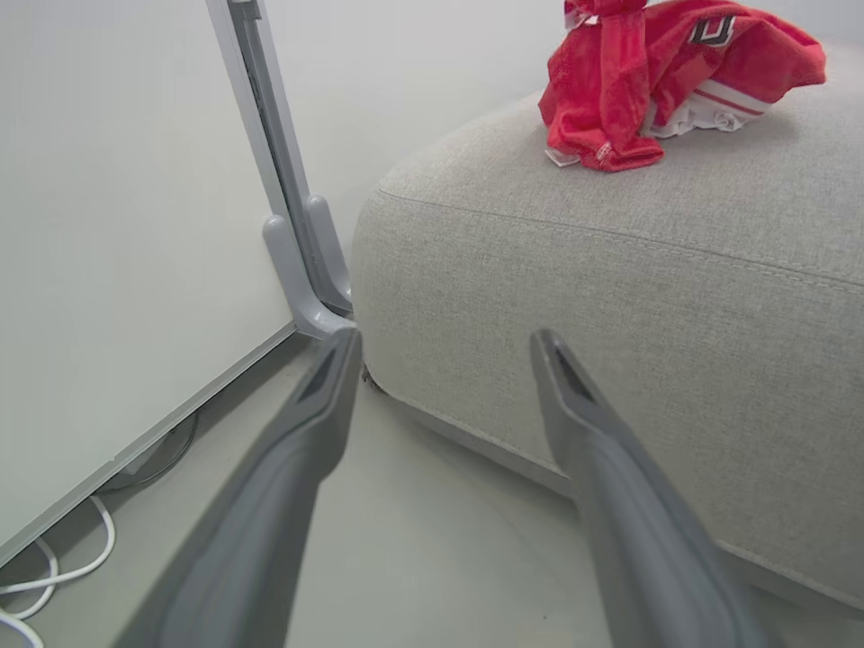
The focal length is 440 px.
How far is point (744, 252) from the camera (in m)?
0.249
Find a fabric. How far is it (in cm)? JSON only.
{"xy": [778, 282], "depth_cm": 23.8}
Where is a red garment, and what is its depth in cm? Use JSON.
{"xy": [634, 59], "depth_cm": 27.1}
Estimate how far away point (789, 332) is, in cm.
23.5
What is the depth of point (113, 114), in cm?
41.1
